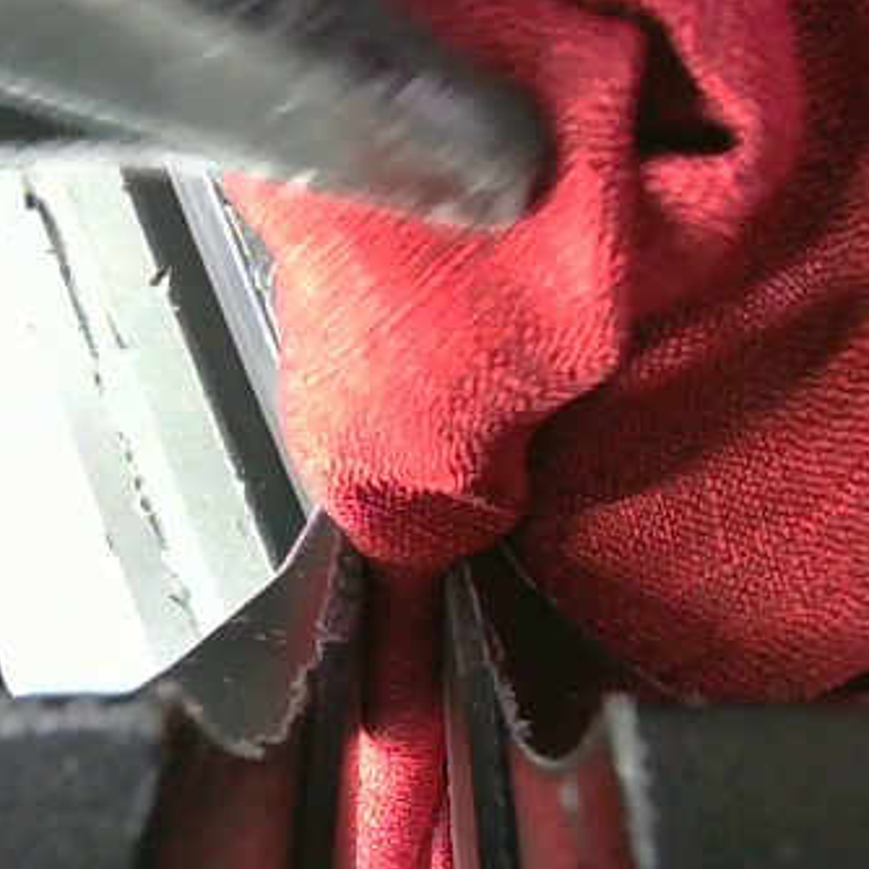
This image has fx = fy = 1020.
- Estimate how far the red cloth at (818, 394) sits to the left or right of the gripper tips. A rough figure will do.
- 35 millimetres right, more or less.
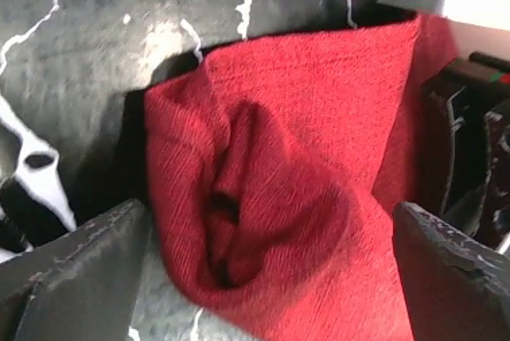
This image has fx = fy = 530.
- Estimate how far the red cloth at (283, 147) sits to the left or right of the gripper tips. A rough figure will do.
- 4 millimetres right, more or less.
